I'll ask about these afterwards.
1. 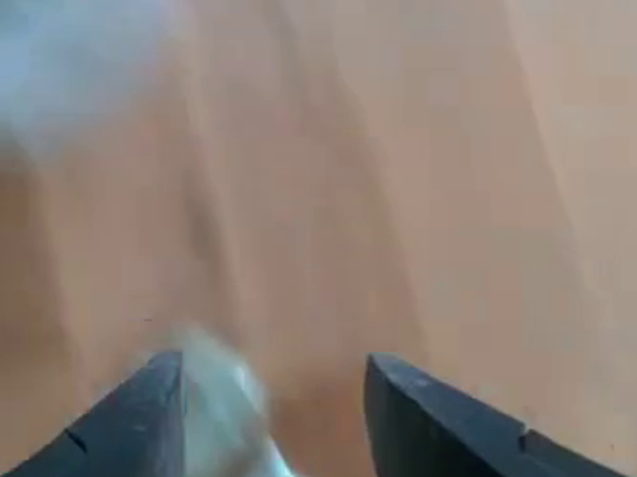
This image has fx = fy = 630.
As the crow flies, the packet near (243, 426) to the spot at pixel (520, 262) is 84 mm.
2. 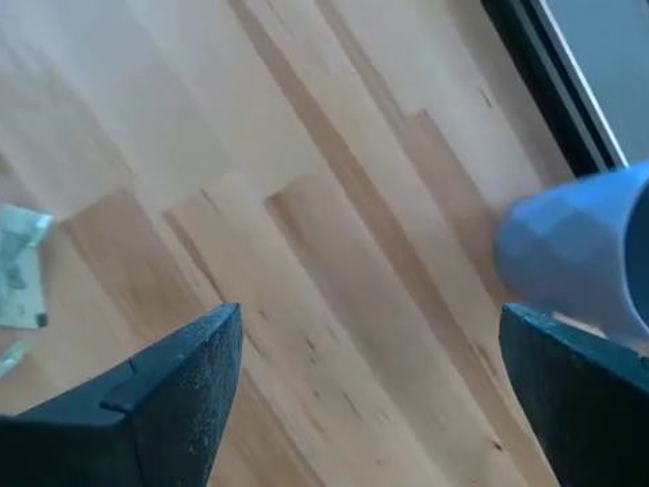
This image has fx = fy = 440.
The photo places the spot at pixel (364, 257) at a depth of 254 mm.
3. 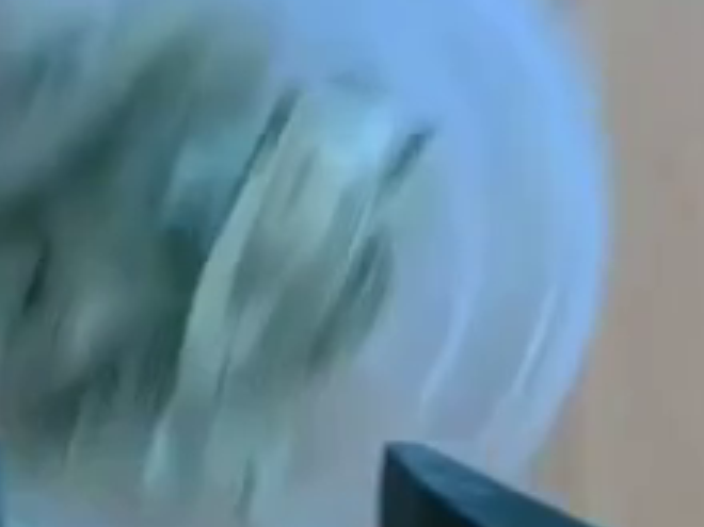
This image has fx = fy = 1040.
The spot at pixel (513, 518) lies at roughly 90 mm from the camera.
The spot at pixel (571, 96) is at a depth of 252 mm.
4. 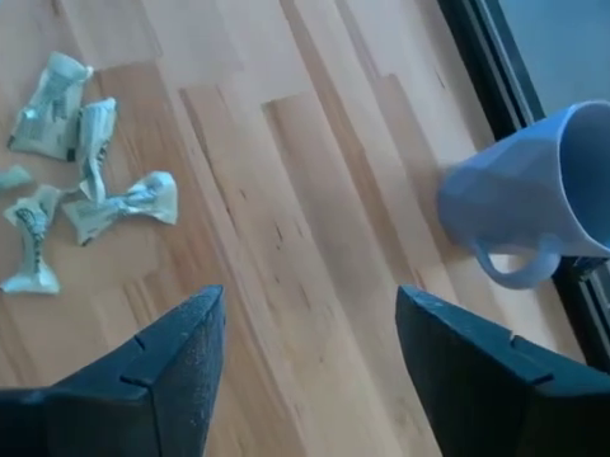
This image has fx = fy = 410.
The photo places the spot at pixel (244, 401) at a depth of 235 mm.
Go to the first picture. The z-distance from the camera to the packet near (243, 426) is 156 mm.
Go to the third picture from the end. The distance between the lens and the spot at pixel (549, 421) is 85 mm.
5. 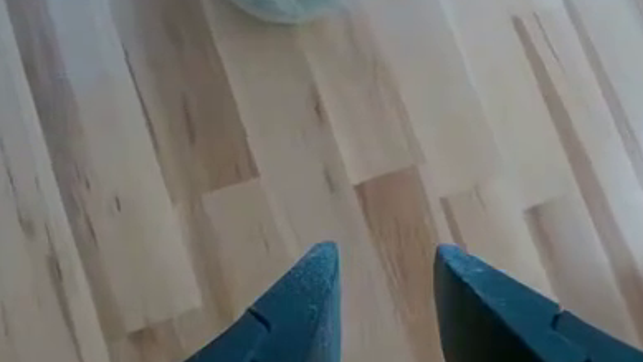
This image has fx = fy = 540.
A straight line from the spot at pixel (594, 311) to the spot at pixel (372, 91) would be 177 mm long.
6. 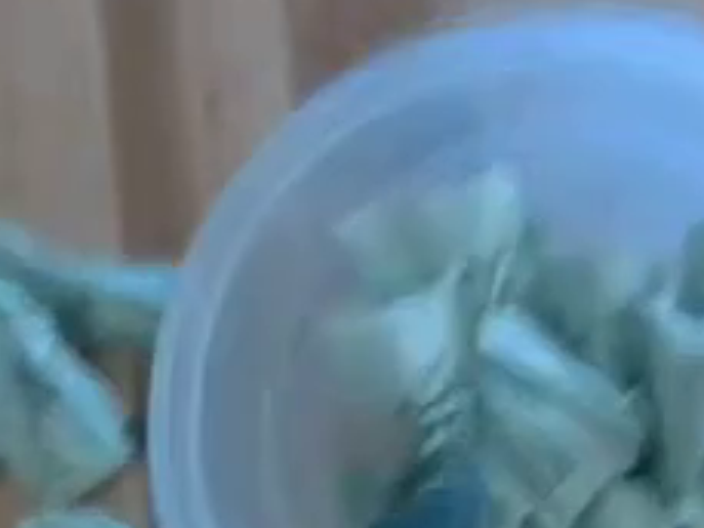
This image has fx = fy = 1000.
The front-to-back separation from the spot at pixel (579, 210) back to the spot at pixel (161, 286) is 80 mm.
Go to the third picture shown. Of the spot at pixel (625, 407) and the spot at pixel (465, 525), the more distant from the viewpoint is the spot at pixel (625, 407).
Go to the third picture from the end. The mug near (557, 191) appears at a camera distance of 223 mm.
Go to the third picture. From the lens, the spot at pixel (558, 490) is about 240 mm away.
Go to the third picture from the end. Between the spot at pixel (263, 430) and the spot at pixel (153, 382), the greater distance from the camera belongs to the spot at pixel (263, 430).
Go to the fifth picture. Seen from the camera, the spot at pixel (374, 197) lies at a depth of 280 mm.
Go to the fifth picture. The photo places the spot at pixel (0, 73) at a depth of 248 mm.
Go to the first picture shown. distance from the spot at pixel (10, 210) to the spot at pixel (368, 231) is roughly 94 mm
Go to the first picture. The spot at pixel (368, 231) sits 169 mm from the camera.
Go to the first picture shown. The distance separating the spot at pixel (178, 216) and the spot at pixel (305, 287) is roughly 38 mm.
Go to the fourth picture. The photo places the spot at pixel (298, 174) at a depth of 269 mm.
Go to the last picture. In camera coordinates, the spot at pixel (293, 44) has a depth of 244 mm.
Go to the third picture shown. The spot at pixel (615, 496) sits 243 mm from the camera.
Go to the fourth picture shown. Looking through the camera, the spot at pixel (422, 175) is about 310 mm away.
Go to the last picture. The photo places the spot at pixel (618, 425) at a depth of 154 mm.
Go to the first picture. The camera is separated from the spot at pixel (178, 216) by 161 mm.
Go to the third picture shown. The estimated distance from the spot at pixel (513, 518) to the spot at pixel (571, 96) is 176 mm.
